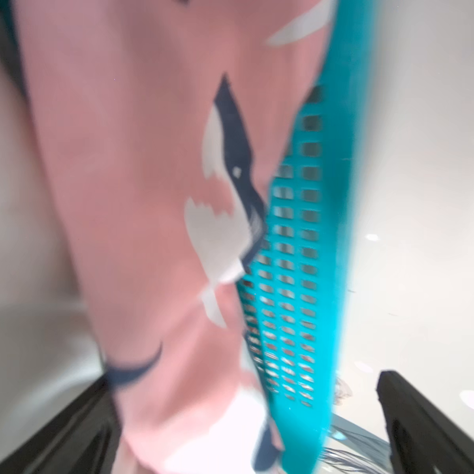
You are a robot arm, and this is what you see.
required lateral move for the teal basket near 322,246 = right
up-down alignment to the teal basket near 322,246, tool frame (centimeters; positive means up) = 2
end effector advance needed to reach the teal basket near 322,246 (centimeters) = 6
